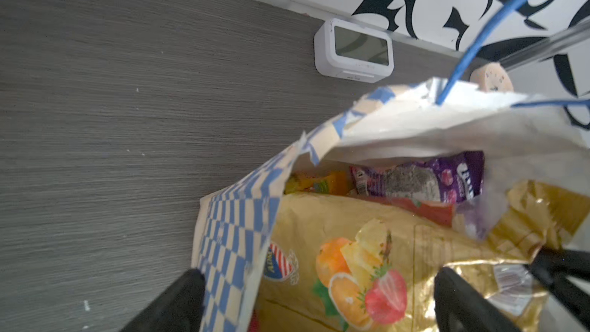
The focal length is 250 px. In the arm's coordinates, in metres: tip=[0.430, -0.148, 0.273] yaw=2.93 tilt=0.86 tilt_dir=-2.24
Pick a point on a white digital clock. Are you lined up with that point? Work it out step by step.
White digital clock: pixel (353, 49)
Going straight down, the gripper lands at: (220, 239)
Offset right in the picture ≈ 0.173 m
Offset up in the picture ≈ 0.271 m
Picture right, in the arm's axes = (cos(yaw), sin(yaw)) = (cos(2.93), sin(2.93)) = (-0.978, 0.210)
Picture up, in the arm's axes = (-sin(yaw), cos(yaw)) = (-0.210, -0.978)
Move = offset right × picture right + offset up × picture up = 0.173 × (-0.978, 0.210) + 0.271 × (-0.210, -0.978) = (-0.226, -0.229) m
New position = tip + move = (0.430, -0.148) + (-0.226, -0.229) = (0.204, -0.377) m
Distance to move = √((-0.226)² + (-0.229)²) = 0.322 m
Lined up (within 0.02 m)? 0.322 ≥ 0.02, so no
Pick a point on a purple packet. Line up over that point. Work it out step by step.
Purple packet: pixel (434, 182)
Going straight down, the gripper lands at: (220, 239)
Offset right in the picture ≈ 0.181 m
Offset up in the picture ≈ 0.055 m
Picture right, in the arm's axes = (cos(yaw), sin(yaw)) = (cos(2.93), sin(2.93)) = (-0.978, 0.210)
Picture up, in the arm's axes = (-sin(yaw), cos(yaw)) = (-0.210, -0.978)
Move = offset right × picture right + offset up × picture up = 0.181 × (-0.978, 0.210) + 0.055 × (-0.210, -0.978) = (-0.189, -0.016) m
New position = tip + move = (0.430, -0.148) + (-0.189, -0.016) = (0.241, -0.164) m
Distance to move = √((-0.189)² + (-0.016)²) = 0.190 m
Already lined up (within 0.02 m)? 0.190 ≥ 0.02, so no
